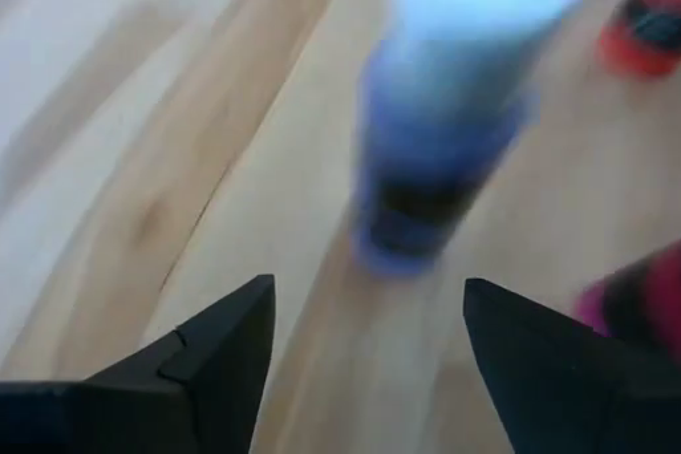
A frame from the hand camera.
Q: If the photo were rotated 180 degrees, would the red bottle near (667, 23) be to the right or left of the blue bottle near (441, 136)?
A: Left.
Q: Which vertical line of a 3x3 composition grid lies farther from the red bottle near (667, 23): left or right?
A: Left.
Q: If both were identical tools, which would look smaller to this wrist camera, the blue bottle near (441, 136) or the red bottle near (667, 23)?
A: The red bottle.
